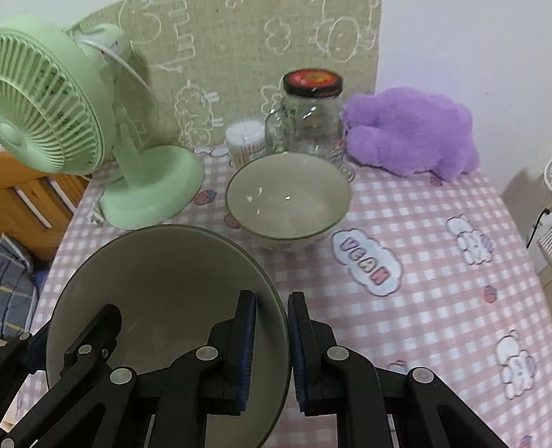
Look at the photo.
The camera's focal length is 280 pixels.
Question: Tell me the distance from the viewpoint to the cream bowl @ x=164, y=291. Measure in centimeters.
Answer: Around 14.9 centimeters.

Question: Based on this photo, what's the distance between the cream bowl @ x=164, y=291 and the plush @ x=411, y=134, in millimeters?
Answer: Around 353 millimeters.

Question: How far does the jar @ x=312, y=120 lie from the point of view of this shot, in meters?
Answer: Around 0.306 meters.

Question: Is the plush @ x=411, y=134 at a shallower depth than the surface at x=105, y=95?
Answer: No.

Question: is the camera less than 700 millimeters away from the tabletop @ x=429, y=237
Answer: Yes.

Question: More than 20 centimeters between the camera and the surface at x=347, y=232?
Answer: Yes.

